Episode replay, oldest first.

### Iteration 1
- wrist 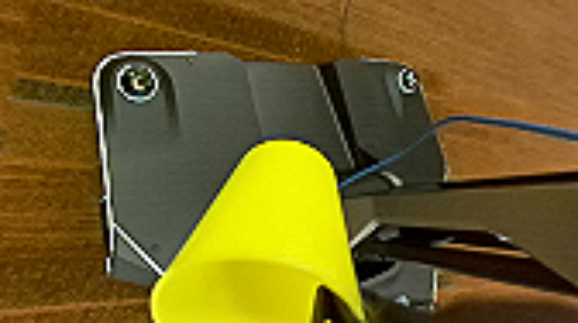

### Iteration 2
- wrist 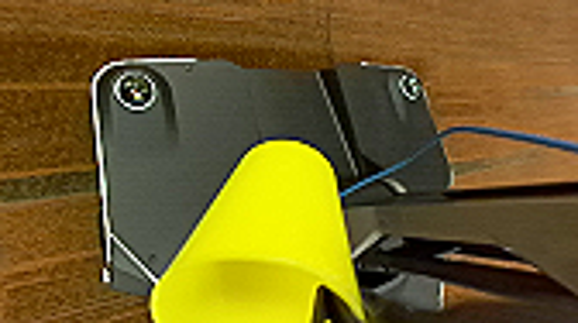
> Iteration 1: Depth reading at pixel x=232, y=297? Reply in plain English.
Somewhere near 0.131 m.
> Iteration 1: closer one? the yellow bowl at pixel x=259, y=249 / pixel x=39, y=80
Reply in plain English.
The yellow bowl at pixel x=259, y=249.

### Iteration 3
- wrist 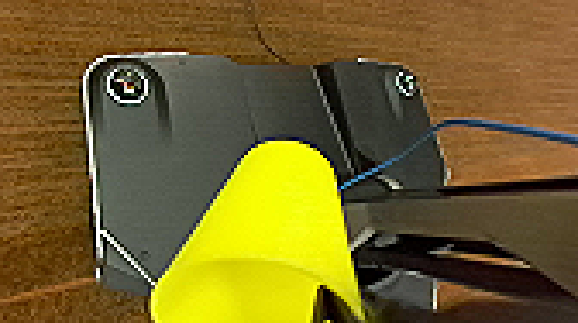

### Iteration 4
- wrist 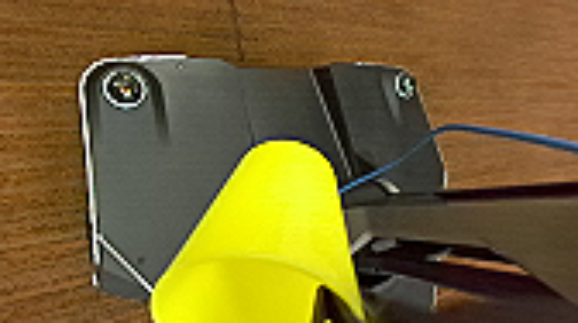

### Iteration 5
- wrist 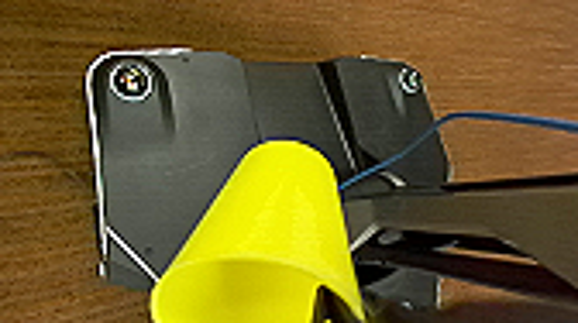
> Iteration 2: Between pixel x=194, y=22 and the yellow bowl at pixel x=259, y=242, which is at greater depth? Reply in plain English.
Pixel x=194, y=22 sits farther back.
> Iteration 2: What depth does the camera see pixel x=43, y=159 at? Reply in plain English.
The depth is 0.581 m.
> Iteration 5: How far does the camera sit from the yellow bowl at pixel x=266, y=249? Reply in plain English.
0.109 m or so.
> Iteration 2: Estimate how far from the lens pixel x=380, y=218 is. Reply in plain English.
0.326 m or so.
